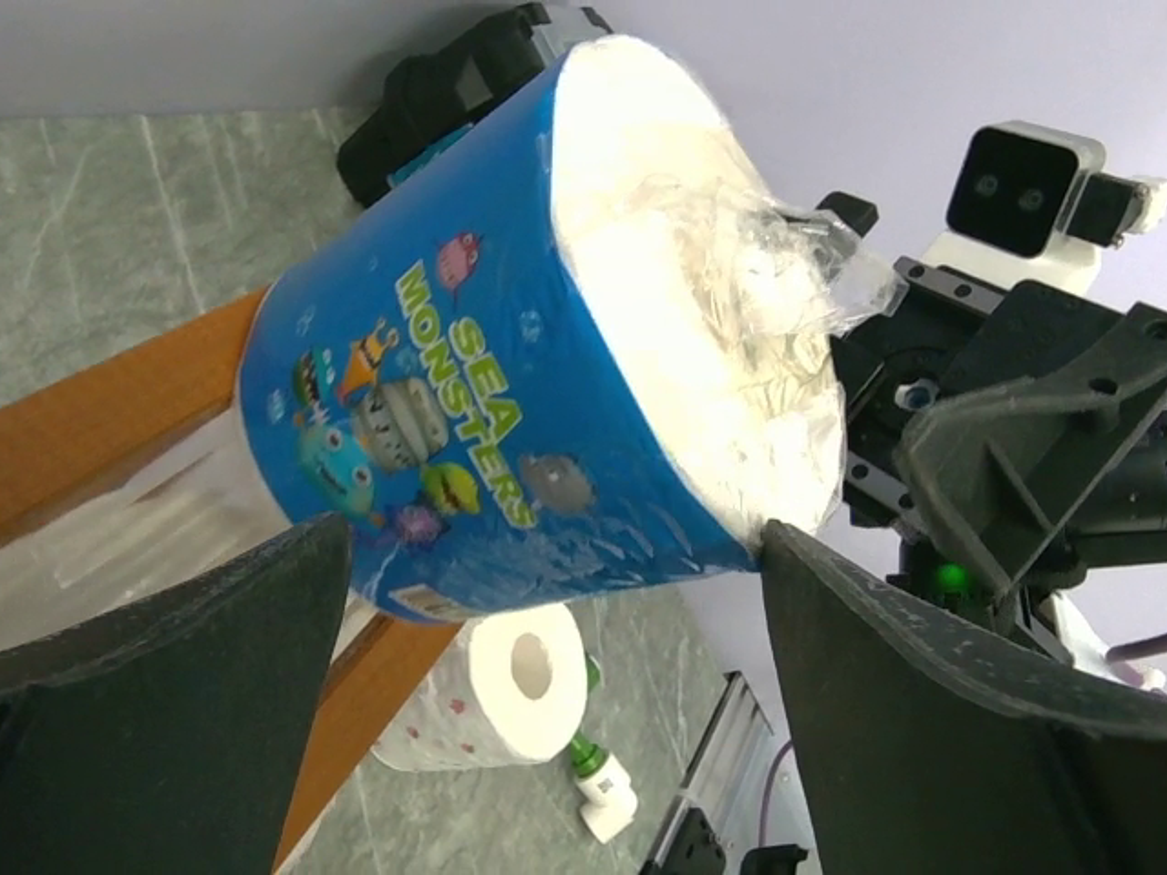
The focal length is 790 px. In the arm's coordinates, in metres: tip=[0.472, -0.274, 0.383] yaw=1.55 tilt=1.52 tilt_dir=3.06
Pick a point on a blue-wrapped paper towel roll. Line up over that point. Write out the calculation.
Blue-wrapped paper towel roll: at (538, 387)
Spot straight below the gripper: (551, 534)
Offset right in the image: about -0.024 m
Offset up in the image: about 0.011 m
Image right, in the arm's axes = (cos(yaw), sin(yaw)) = (cos(1.55), sin(1.55)) = (0.021, 1.000)
Image up, in the arm's axes = (-sin(yaw), cos(yaw)) = (-1.000, 0.021)
Move = offset right * image right + offset up * image up = -0.024 * (0.021, 1.000) + 0.011 * (-1.000, 0.021) = (-0.012, -0.024) m
New position = tip + move = (0.472, -0.274) + (-0.012, -0.024) = (0.460, -0.298) m
Length of the move = sqrt((-0.012)^2 + (-0.024)^2) = 0.027 m
Lined up before the move (within 0.02 m)? 0.027 >= 0.02, so no
